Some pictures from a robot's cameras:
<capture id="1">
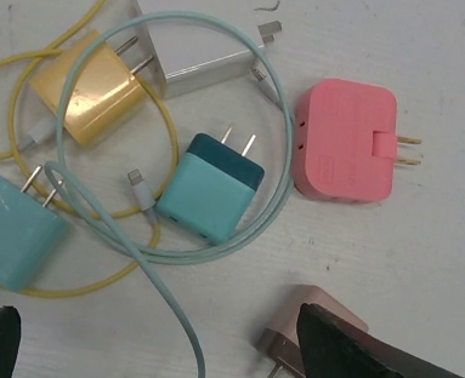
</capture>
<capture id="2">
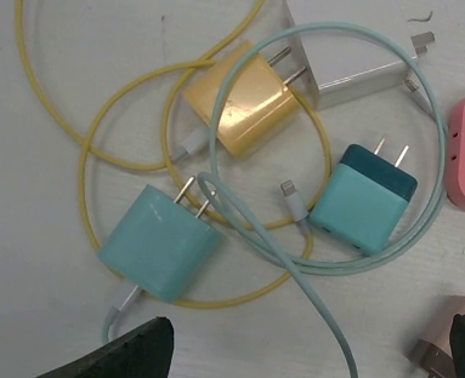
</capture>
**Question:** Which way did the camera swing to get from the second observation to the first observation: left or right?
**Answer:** right

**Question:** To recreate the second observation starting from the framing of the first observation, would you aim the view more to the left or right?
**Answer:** left

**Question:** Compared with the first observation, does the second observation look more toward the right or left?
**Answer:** left

